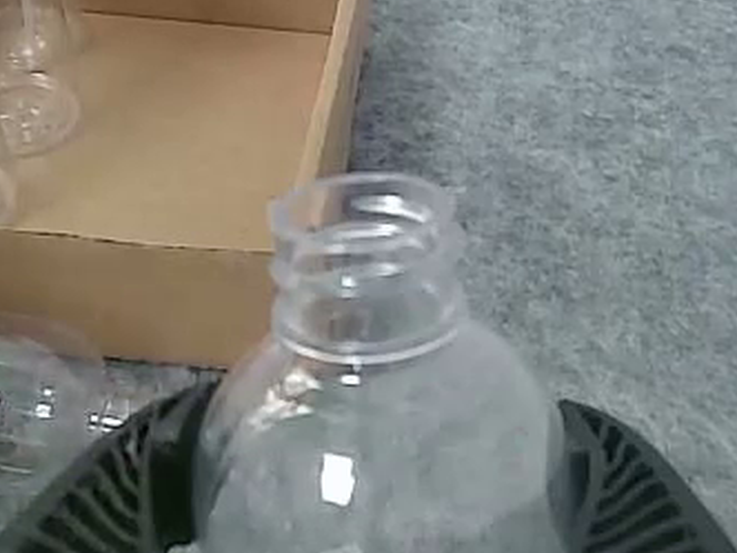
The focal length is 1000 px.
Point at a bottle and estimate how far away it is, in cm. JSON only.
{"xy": [380, 451], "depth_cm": 11.0}
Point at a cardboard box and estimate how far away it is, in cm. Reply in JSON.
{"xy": [223, 7], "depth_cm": 35.2}
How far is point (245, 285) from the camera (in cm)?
23.5
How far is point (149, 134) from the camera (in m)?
0.321
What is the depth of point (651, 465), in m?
0.109
